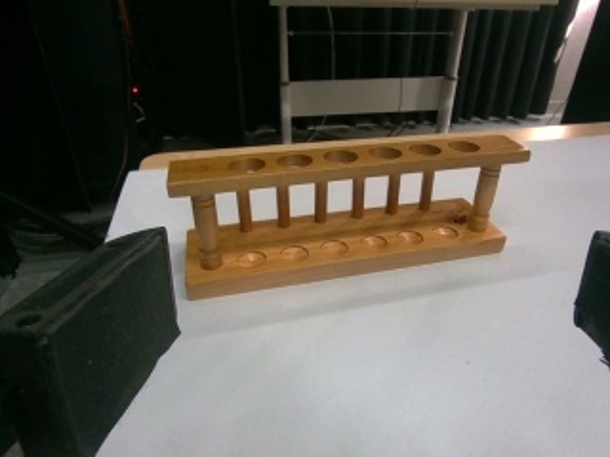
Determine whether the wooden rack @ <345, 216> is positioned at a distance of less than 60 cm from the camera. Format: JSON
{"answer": true}
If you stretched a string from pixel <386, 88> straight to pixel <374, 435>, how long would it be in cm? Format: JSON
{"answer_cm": 176.7}
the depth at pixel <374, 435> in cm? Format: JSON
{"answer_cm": 19.5}
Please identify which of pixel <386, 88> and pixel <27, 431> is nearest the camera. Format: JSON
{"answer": "pixel <27, 431>"}
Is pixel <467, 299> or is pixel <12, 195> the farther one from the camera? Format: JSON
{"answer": "pixel <12, 195>"}
